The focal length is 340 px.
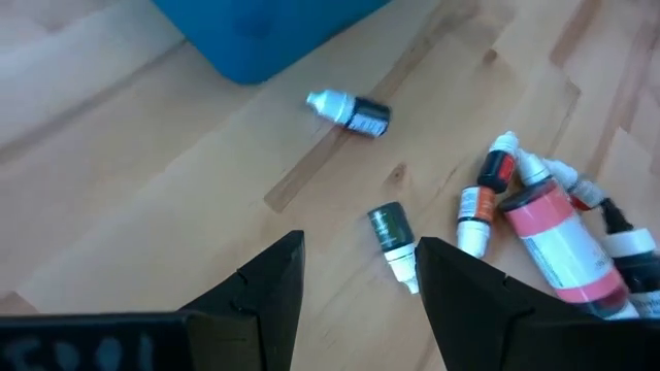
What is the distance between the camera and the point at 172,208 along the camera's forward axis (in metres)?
0.158

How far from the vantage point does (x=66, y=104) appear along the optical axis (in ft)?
0.515

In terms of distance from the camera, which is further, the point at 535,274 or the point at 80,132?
the point at 535,274

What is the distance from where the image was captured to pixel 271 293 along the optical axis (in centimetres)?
6.6

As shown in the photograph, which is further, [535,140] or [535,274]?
[535,140]

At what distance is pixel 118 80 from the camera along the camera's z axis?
168 mm

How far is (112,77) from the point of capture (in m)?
0.167

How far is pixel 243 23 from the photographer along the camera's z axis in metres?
0.139

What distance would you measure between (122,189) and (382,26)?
19.6 centimetres

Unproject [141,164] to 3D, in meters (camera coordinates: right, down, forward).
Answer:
(-0.092, -0.012, 0.159)

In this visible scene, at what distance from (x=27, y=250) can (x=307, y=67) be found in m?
0.165

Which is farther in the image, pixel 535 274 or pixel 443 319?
pixel 535 274

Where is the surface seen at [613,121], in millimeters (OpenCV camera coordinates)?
(248, -60, 292)

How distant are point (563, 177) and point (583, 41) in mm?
178

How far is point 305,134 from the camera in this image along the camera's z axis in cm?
19.2

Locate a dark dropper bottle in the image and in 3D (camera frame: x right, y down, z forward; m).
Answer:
(390, 229), at (0.030, 0.021, 0.174)

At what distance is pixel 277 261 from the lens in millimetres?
81

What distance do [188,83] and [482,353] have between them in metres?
0.180
